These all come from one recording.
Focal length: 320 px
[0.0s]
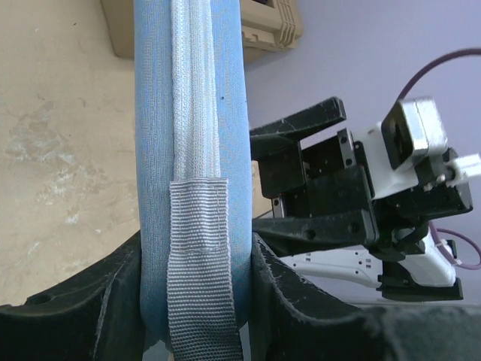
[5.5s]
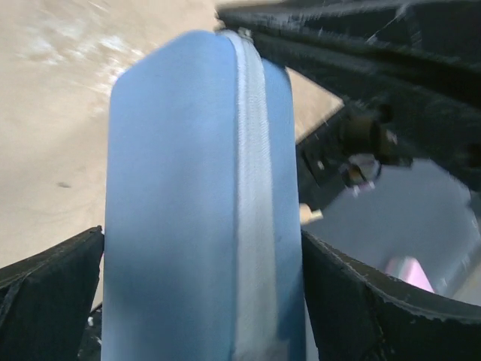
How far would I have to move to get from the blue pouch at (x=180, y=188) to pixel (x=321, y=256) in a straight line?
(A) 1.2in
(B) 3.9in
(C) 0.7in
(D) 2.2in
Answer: D
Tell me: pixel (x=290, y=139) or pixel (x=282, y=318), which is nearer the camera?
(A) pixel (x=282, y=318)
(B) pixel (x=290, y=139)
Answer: A
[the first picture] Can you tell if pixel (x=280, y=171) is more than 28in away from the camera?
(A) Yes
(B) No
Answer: B
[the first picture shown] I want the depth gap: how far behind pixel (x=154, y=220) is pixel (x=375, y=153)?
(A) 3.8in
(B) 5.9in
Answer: B
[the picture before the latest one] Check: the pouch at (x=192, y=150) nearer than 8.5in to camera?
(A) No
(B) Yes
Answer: B
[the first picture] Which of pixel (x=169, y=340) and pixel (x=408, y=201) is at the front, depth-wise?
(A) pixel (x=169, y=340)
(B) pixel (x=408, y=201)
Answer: A
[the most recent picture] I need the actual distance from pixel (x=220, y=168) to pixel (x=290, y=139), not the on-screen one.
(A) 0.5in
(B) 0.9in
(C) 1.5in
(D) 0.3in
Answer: C
